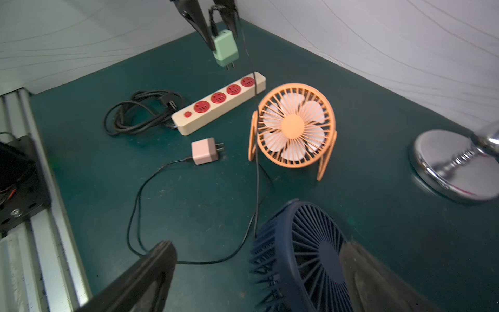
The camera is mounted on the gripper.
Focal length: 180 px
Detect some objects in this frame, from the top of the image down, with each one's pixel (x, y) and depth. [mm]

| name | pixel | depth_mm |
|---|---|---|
| white power strip | [190, 118] | 390 |
| orange fan | [293, 125] | 302 |
| black cable | [120, 125] | 395 |
| pink charger | [205, 150] | 347 |
| black cable | [137, 207] | 307 |
| dark blue fan | [295, 260] | 152 |

